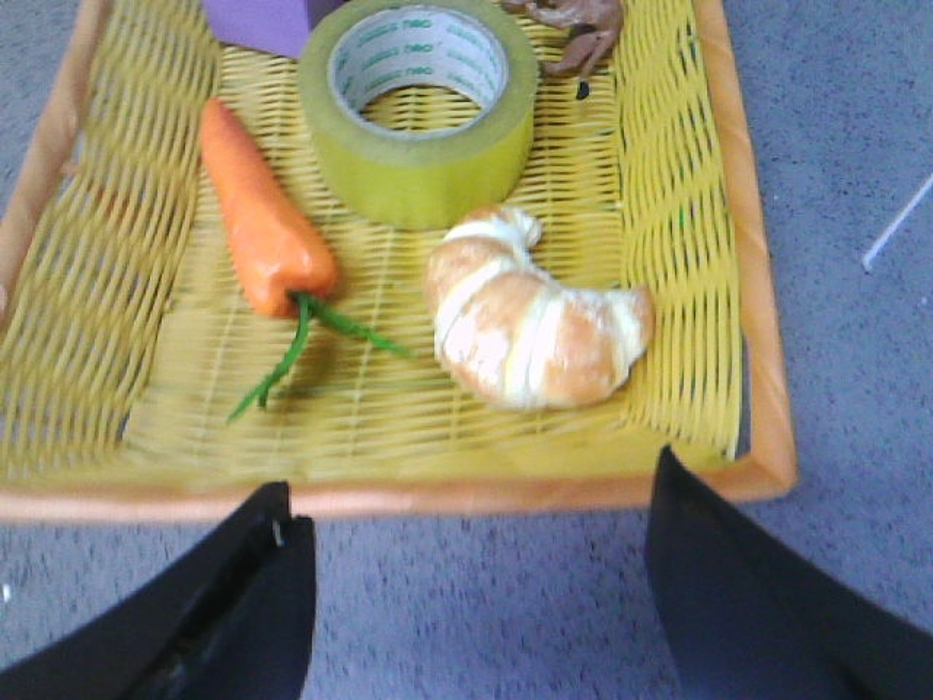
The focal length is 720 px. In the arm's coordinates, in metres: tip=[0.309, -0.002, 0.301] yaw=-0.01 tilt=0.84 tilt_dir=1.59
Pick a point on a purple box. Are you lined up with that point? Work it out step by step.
Purple box: pixel (264, 25)
Spot straight below the gripper: (495, 638)
Gap right in the image ~ -0.111 m
Gap up in the image ~ 0.293 m
Image right, in the arm's axes = (cos(yaw), sin(yaw)) = (cos(-0.01), sin(-0.01)) = (1.000, -0.010)
Image up, in the arm's axes = (-sin(yaw), cos(yaw)) = (0.010, 1.000)
Move = gap right * image right + gap up * image up = -0.111 * (1.000, -0.010) + 0.293 * (0.010, 1.000) = (-0.108, 0.294) m
New position = tip + move = (0.309, -0.002) + (-0.108, 0.294) = (0.201, 0.292) m
Length of the move = sqrt((-0.108)**2 + 0.294**2) = 0.313 m
Lined up (within 0.02 m)? 0.313 >= 0.02, so no
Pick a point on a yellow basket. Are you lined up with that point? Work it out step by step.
Yellow basket: pixel (134, 343)
Spot straight below the gripper: (495, 638)
Gap right in the image ~ -0.151 m
Gap up in the image ~ 0.116 m
Image right, in the arm's axes = (cos(yaw), sin(yaw)) = (cos(-0.01), sin(-0.01)) = (1.000, -0.010)
Image up, in the arm's axes = (-sin(yaw), cos(yaw)) = (0.010, 1.000)
Move = gap right * image right + gap up * image up = -0.151 * (1.000, -0.010) + 0.116 * (0.010, 1.000) = (-0.150, 0.118) m
New position = tip + move = (0.309, -0.002) + (-0.150, 0.118) = (0.159, 0.116) m
Length of the move = sqrt((-0.150)**2 + 0.118**2) = 0.191 m
Lined up (within 0.02 m)? 0.191 >= 0.02, so no
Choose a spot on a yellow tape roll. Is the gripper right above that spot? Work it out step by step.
Yellow tape roll: pixel (373, 47)
Spot straight below the gripper: (495, 638)
Gap right in the image ~ -0.051 m
Gap up in the image ~ 0.266 m
Image right, in the arm's axes = (cos(yaw), sin(yaw)) = (cos(-0.01), sin(-0.01)) = (1.000, -0.010)
Image up, in the arm's axes = (-sin(yaw), cos(yaw)) = (0.010, 1.000)
Move = gap right * image right + gap up * image up = -0.051 * (1.000, -0.010) + 0.266 * (0.010, 1.000) = (-0.048, 0.267) m
New position = tip + move = (0.309, -0.002) + (-0.048, 0.267) = (0.261, 0.265) m
Length of the move = sqrt((-0.048)**2 + 0.267**2) = 0.271 m
Lined up (within 0.02 m)? 0.271 >= 0.02, so no
